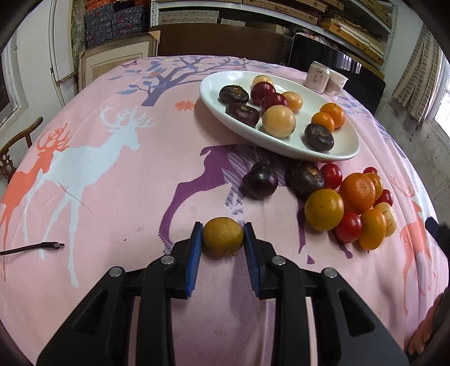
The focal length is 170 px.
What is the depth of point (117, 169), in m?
0.15
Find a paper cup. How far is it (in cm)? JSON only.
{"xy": [337, 83], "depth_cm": 36.1}
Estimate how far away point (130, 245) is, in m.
0.11
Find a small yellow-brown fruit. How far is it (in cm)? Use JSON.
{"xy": [223, 236], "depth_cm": 10.5}
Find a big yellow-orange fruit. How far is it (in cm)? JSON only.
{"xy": [324, 210], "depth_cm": 11.9}
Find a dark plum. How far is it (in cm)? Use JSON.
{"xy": [260, 180], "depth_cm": 14.0}
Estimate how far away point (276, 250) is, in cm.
12.5
